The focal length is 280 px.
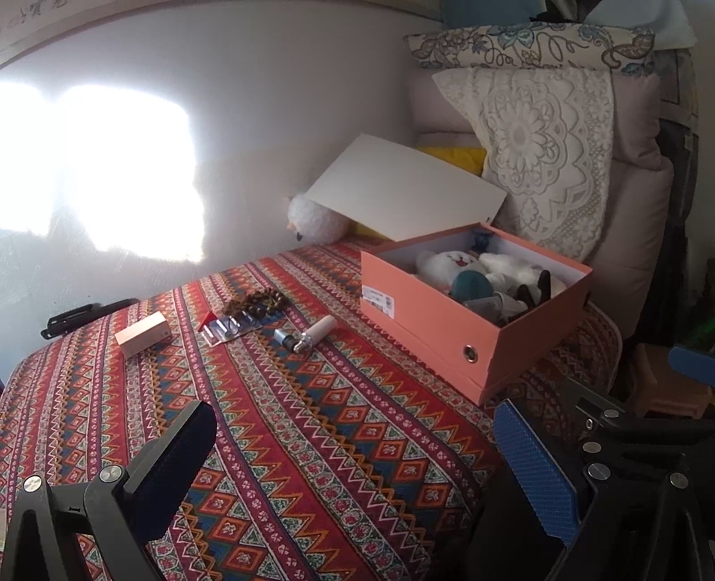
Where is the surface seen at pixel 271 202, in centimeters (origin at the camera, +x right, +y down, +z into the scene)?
(-29.9, -32.1, 89.7)

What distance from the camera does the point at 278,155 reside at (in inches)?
33.37

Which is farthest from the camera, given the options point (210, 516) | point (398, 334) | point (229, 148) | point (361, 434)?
point (229, 148)

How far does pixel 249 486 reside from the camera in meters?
0.279

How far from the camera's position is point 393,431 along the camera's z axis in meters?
0.351

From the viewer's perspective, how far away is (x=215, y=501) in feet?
0.833

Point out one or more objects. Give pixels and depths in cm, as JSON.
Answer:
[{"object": "salmon-pink shoebox", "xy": [447, 331], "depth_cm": 39.1}, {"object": "pale wooden block", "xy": [143, 340], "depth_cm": 49.2}, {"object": "little metal fitting", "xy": [299, 346], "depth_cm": 49.3}, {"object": "whole table", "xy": [313, 425], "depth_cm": 36.7}, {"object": "shiny blister pack", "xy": [230, 331], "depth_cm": 55.4}]

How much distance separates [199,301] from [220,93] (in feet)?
2.108

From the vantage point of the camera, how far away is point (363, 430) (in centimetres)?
35.5

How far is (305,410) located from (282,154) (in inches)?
32.00

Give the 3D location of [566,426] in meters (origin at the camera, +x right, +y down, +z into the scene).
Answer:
(0.303, 0.190, 0.308)

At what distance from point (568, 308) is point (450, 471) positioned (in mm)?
336

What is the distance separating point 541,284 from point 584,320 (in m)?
0.212

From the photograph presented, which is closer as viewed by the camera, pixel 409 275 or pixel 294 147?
pixel 409 275

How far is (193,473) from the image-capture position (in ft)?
0.223

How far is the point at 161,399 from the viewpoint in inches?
15.34

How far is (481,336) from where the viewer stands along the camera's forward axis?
0.335m

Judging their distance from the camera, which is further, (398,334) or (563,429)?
(398,334)
